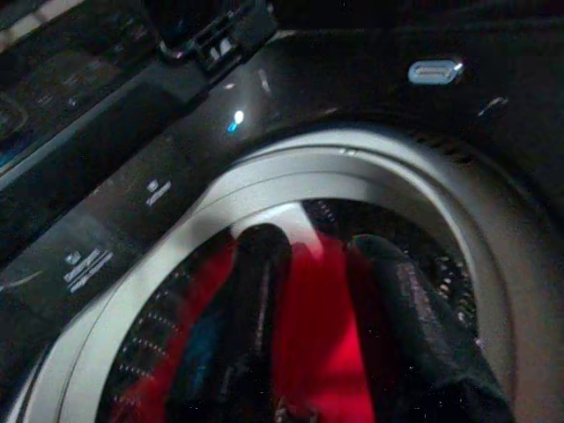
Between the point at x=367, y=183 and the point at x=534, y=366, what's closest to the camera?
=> the point at x=534, y=366
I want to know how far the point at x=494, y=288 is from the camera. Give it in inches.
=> 9.3 inches
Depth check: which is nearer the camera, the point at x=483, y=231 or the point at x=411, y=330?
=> the point at x=411, y=330
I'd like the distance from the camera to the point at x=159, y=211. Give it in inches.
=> 16.2 inches
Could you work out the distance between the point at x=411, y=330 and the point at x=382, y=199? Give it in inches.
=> 12.3 inches
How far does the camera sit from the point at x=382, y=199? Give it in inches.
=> 14.3 inches
